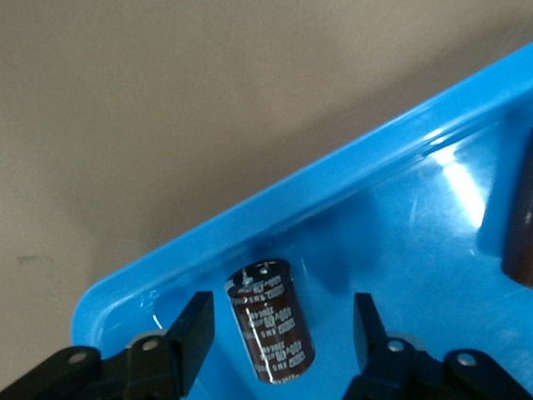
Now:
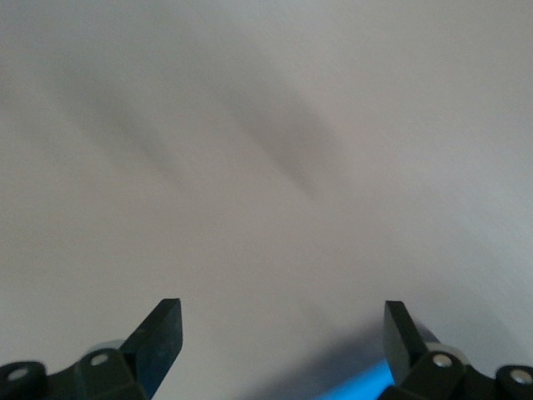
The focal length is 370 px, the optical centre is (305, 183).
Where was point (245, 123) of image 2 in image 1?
out of view
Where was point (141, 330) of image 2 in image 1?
on the gripper
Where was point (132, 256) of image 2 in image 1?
out of view
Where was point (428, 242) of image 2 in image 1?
out of view
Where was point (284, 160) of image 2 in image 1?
out of view
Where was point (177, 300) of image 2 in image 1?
on the gripper
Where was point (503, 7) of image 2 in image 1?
out of view
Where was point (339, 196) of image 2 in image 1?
out of view
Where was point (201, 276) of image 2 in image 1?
out of view
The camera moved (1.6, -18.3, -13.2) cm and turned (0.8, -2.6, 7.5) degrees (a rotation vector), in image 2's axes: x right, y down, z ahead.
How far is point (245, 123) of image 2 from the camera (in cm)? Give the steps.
Same point in image 1: out of view, so can't triangulate
Estimated depth: about 25.2 cm
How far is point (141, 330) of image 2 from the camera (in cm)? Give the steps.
Same point in image 1: it moves with the camera, so can't triangulate
Estimated depth: about 12.4 cm
